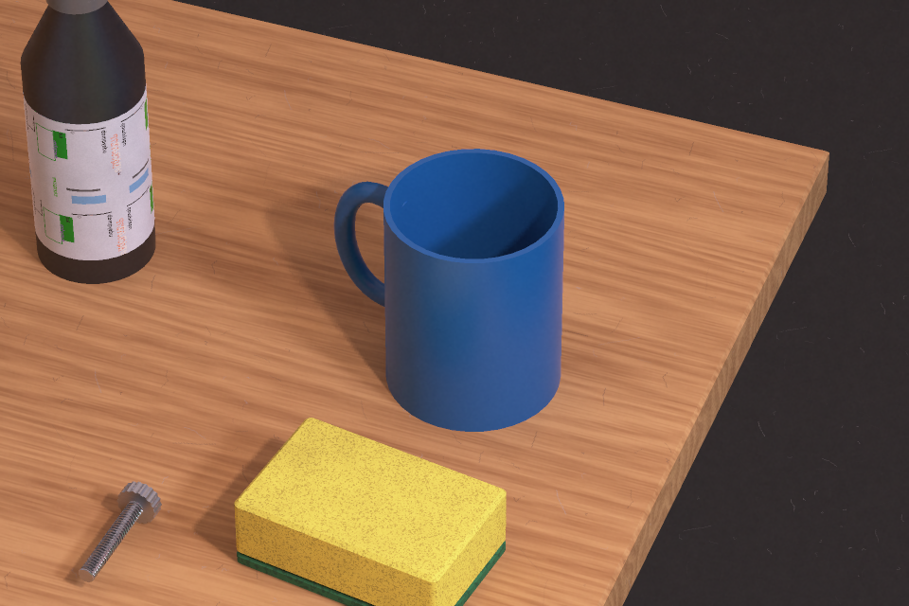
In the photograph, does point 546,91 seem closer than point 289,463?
No

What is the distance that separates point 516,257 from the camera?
70.62 inches

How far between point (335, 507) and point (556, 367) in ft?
0.51

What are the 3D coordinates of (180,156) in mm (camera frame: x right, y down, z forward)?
(-138, -74, 2013)

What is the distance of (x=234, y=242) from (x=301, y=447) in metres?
0.20

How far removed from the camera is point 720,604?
2.77m

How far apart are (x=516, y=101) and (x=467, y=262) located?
0.27 meters

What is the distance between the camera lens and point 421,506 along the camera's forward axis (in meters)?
1.76

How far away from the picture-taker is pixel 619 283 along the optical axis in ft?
6.36

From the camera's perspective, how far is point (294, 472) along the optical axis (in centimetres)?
178.1

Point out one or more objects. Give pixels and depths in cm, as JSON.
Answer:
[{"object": "mug", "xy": [465, 311], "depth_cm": 180.9}, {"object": "bolt", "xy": [133, 510], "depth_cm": 179.8}]

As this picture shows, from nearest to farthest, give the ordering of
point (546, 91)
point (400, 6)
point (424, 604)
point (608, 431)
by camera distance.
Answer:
point (424, 604), point (608, 431), point (546, 91), point (400, 6)

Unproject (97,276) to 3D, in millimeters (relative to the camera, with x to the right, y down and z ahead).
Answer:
(-173, -13, 1935)

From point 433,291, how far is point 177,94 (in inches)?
11.69

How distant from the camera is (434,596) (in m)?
1.74

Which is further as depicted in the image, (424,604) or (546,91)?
(546,91)

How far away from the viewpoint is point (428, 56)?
3.25m

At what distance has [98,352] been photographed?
1899 mm
